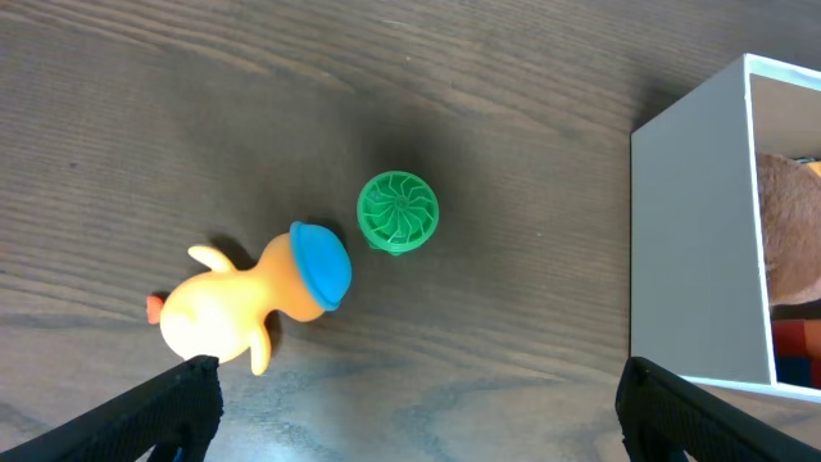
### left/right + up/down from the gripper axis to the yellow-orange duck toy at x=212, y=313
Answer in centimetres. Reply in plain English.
To center the yellow-orange duck toy at x=212, y=313 on the tool axis, the gripper moves 10.1 cm to the left and 5.7 cm down.

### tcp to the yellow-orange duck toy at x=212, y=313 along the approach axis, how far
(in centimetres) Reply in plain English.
The yellow-orange duck toy at x=212, y=313: 9.9 cm.

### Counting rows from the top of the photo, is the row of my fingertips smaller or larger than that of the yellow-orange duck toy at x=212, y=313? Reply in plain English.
The row number is larger for the fingertips.

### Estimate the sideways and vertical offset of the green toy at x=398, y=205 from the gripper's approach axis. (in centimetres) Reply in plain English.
The alignment correction needed for the green toy at x=398, y=205 in the gripper's own frame is 0.9 cm to the left and 2.8 cm down.

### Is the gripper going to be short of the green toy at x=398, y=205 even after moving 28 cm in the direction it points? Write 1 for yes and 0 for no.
0

